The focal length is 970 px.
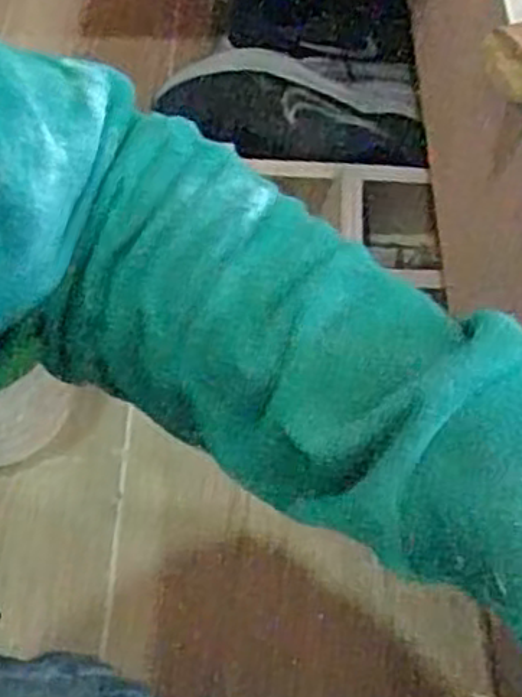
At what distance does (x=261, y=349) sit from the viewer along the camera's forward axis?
0.943 ft

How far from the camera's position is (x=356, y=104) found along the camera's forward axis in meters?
0.947

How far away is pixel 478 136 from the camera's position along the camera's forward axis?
0.869m

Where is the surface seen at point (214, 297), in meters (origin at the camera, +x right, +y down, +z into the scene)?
(-0.015, -0.016, 0.300)

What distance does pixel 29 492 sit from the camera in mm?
791

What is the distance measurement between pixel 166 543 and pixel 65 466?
10.5 centimetres

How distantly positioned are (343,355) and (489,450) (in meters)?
0.054

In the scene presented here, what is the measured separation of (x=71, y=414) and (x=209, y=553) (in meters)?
0.161

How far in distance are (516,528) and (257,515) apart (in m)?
0.566

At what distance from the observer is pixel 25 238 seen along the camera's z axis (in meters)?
0.295

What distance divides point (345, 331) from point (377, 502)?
0.050 m

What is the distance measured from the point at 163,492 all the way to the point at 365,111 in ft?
1.386

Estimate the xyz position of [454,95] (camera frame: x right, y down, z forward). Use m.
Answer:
(0.173, -0.226, 0.865)

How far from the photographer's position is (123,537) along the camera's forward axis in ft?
2.577

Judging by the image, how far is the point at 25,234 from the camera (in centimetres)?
29.5

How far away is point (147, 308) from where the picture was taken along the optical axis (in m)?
0.305

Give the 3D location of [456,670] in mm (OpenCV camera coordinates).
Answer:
(143, 236, 723)

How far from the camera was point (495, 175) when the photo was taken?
88.1 centimetres
